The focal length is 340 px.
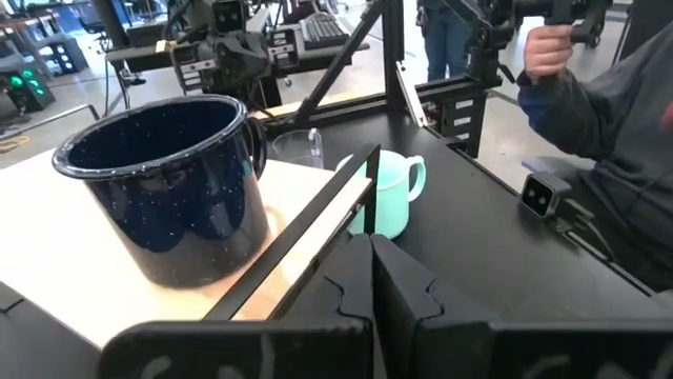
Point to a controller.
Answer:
(562, 13)

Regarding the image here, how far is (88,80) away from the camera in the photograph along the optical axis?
502.5cm

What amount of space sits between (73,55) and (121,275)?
624.2 centimetres

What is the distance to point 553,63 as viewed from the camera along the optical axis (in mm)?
649

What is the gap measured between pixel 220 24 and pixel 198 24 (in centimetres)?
4.4

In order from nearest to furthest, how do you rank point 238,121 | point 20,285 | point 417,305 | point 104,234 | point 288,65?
1. point 417,305
2. point 238,121
3. point 20,285
4. point 104,234
5. point 288,65

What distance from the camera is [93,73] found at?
507.3 centimetres

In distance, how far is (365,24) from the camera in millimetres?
713

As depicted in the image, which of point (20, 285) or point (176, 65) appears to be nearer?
point (20, 285)

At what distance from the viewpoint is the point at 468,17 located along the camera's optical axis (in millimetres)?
844

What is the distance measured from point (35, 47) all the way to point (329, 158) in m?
6.056

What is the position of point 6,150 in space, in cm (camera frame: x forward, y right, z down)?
(333.5, -328.9, -42.4)

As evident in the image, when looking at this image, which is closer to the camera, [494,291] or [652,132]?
[494,291]

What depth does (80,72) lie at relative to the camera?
5101mm

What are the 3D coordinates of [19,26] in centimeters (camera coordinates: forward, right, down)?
(451.1, -426.7, -221.3)

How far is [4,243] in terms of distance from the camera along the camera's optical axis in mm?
288

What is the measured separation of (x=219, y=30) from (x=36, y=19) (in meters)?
6.052

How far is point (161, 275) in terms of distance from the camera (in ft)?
0.665
